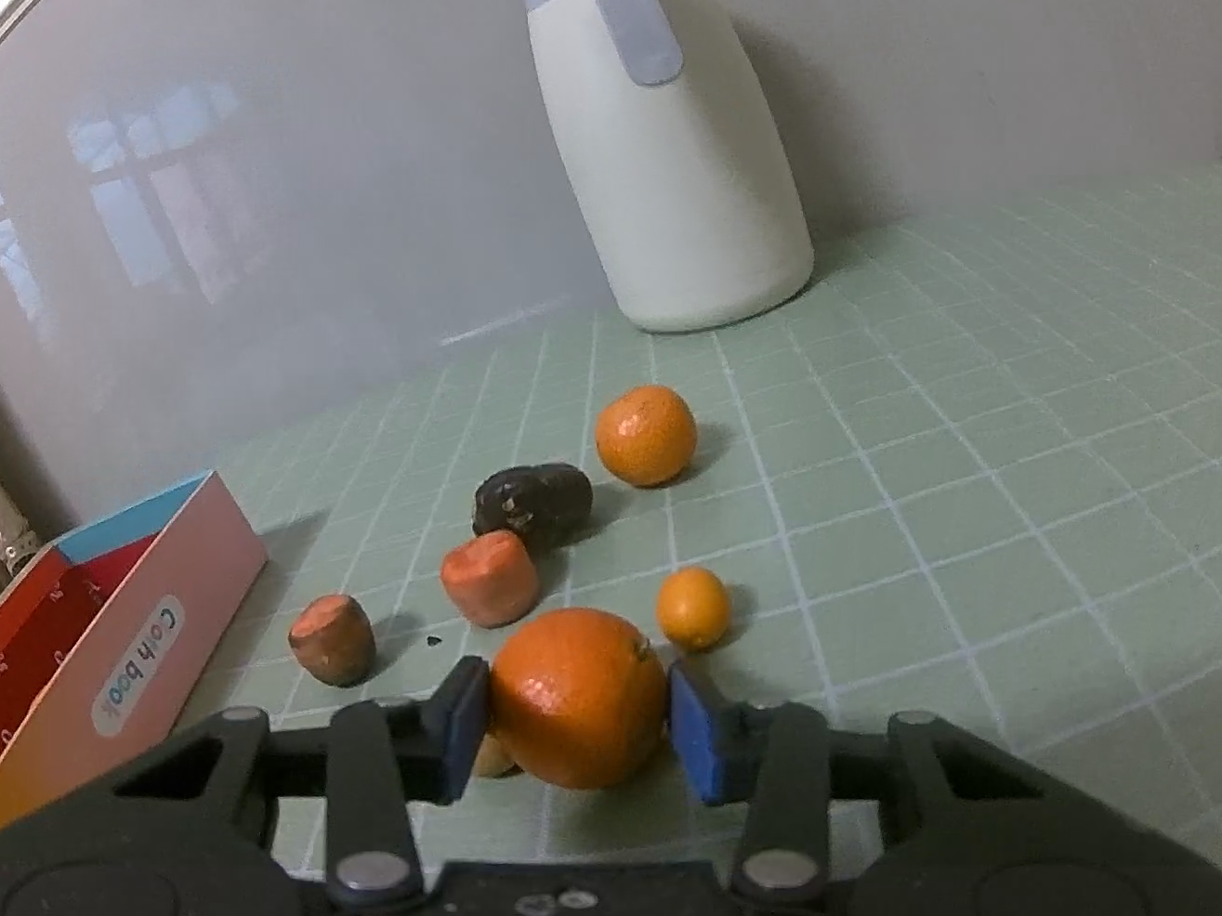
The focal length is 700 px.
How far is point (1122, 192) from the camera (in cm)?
34.5
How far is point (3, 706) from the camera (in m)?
0.28
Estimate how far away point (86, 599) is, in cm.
36.2
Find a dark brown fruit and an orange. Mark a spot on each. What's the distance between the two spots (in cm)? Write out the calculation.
Dark brown fruit: pixel (541, 503), depth ≈ 23.5 cm
Orange: pixel (577, 700), depth ≈ 12.3 cm
Gap across the image ≈ 3.9 cm
Depth gap = 23.5 - 12.3 = 11.2 cm
Straight-line distance = √(gap across the image² + depth gap²) = √(3.9² + 11.2²) = 11.9 cm
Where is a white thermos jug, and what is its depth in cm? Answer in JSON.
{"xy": [665, 131], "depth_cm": 31.1}
